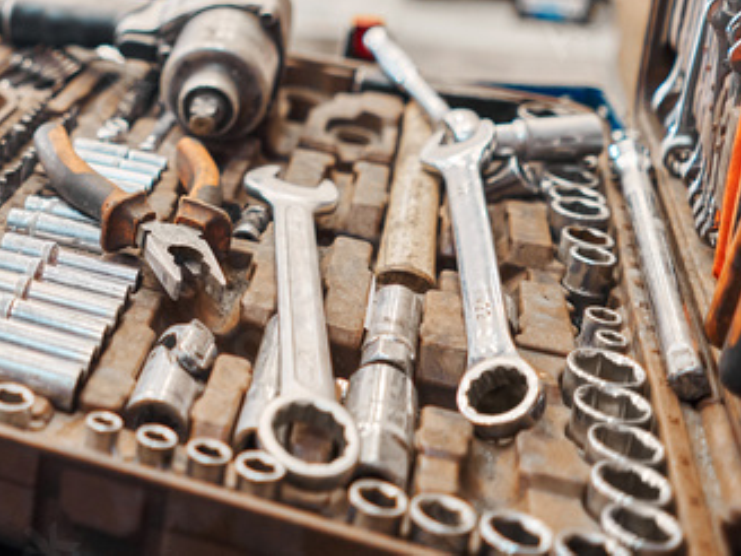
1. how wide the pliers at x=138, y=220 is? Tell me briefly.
Around 4.5 centimeters across.
